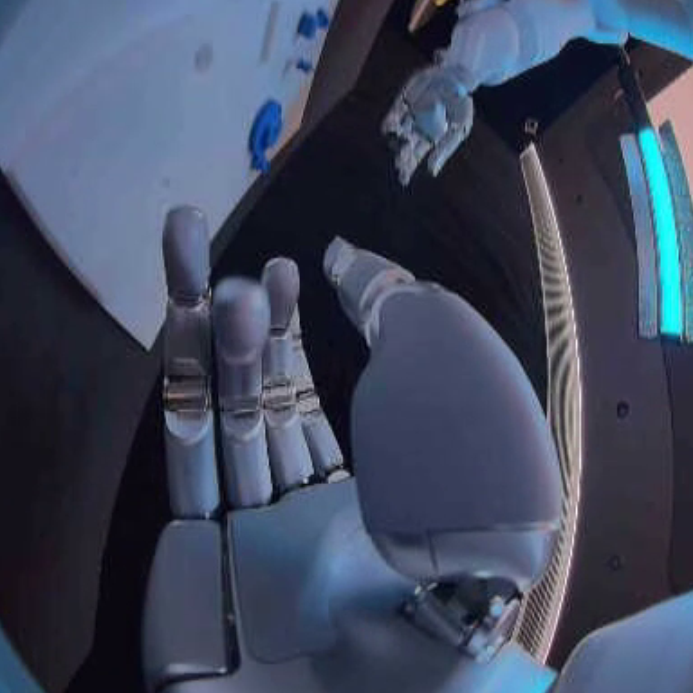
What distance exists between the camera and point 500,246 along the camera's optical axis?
140.5 centimetres

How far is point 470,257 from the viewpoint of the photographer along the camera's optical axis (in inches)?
46.99

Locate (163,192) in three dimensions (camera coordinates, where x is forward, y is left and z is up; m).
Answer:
(0.148, 0.148, 0.098)

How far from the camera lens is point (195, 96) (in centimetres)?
12.3

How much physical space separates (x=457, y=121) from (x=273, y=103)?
26.0cm

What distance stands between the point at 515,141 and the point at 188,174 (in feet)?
10.504

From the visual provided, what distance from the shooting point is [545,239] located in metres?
1.744

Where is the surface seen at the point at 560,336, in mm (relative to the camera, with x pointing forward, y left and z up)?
(1504, -1714, 51)

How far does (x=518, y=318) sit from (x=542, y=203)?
1377 mm

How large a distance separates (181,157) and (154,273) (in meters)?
0.090

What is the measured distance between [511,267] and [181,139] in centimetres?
185.1

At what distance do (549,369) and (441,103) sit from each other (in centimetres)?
198.7

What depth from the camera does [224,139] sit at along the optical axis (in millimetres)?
194

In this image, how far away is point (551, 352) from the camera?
1.547 metres

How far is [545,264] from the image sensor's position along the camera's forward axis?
1720 mm

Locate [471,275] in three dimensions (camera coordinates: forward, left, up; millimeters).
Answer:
(1175, -669, 303)

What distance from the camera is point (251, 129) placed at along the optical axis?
231 mm

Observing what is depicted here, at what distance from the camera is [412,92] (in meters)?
0.286
